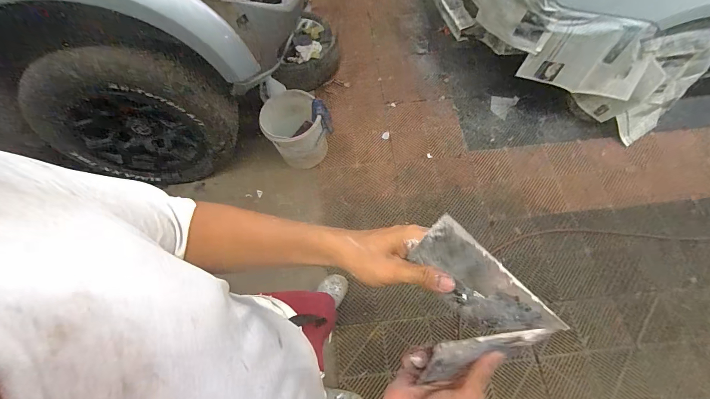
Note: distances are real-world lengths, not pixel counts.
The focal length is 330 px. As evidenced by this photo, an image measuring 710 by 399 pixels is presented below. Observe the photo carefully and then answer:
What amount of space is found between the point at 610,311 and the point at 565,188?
1.927ft

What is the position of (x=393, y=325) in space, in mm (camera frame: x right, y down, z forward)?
(162, 537, 1410)

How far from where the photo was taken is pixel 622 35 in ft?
4.23

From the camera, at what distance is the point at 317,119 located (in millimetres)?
1541

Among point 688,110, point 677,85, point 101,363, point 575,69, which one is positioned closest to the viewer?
point 101,363

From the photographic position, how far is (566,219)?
5.166ft

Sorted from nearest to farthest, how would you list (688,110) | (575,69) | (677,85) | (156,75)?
(156,75)
(575,69)
(677,85)
(688,110)

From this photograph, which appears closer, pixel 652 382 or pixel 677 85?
pixel 652 382

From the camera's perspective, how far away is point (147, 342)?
8.97 inches

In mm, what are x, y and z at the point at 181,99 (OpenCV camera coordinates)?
(-662, -380, 1264)

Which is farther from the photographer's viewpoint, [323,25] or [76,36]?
[323,25]

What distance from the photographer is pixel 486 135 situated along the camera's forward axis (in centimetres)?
183.7

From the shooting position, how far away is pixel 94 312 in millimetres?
209

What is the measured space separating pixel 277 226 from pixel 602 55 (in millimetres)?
1569

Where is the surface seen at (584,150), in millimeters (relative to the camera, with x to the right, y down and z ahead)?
(1193, -254, 1725)

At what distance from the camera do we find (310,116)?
1.69 m

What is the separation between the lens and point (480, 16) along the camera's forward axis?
140.4 cm

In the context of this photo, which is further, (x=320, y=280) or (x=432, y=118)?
(x=432, y=118)

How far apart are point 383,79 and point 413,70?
0.19 meters

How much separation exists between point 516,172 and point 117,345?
5.996 ft

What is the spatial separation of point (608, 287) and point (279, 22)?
1739mm

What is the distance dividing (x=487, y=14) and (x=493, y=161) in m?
0.71

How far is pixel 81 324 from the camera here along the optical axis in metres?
0.20
